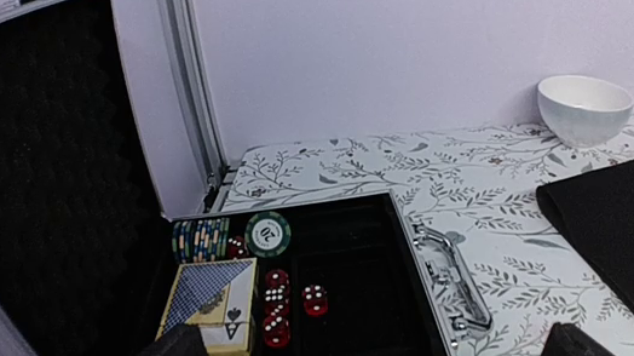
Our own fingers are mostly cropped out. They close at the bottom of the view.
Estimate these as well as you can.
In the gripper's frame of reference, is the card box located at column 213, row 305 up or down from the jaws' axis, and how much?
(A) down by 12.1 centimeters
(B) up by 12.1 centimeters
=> (A) down by 12.1 centimeters
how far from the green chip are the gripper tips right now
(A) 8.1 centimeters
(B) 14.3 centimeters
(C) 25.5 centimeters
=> (C) 25.5 centimeters
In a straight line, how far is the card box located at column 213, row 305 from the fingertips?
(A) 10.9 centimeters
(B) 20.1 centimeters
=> (B) 20.1 centimeters
